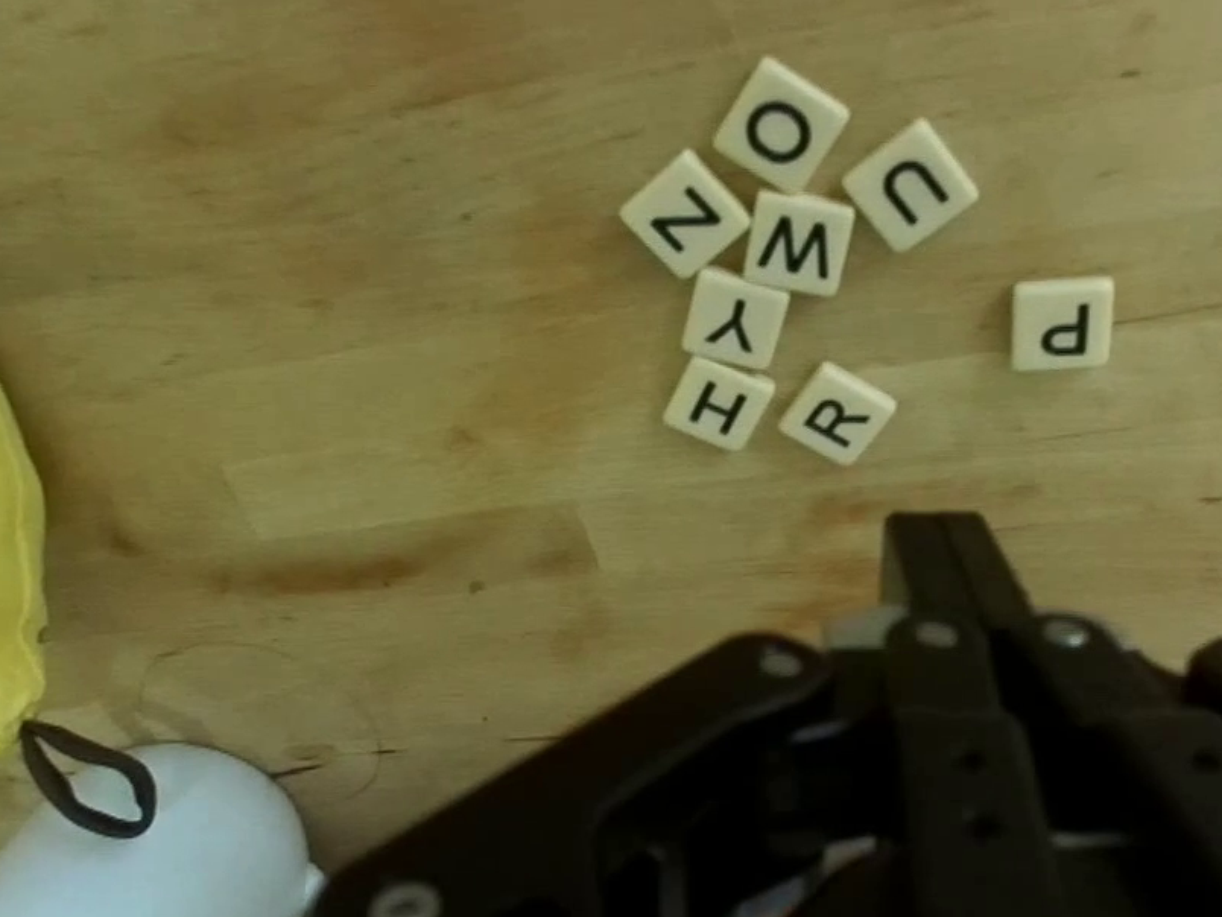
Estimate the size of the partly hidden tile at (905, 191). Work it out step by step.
Real size ≈ 1.9 cm
Edge pixels: (866, 220), (953, 156)
Size in pixels = √((953 − 866)² + (220 − 156)²) = 108 px
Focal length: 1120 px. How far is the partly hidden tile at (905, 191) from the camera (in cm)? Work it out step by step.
Distance from the camera = focal length × real size ÷ size in pixels = 1120 × 1.9 ÷ 108 = 19.7 cm
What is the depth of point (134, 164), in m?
0.221
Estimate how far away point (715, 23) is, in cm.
19.6
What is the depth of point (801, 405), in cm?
23.6
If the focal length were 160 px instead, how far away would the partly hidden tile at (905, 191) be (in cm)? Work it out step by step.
Distance from the camera = focal length × real size ÷ size in pixels = 160 × 1.9 ÷ 108 = 2.8 cm
